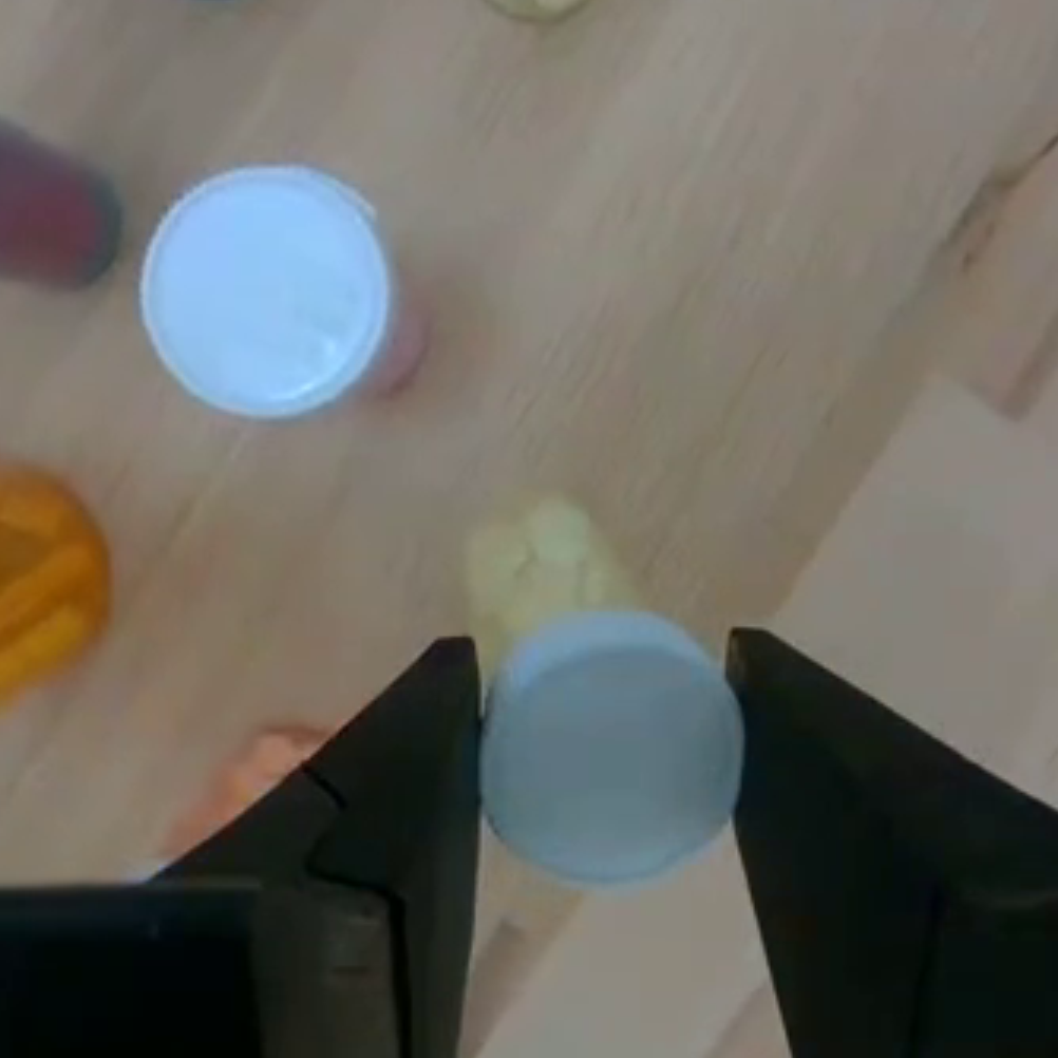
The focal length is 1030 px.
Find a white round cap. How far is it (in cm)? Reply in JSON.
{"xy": [609, 745], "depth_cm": 9.4}
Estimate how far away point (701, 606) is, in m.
0.172
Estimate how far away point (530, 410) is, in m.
0.168
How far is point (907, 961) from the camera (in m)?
0.066
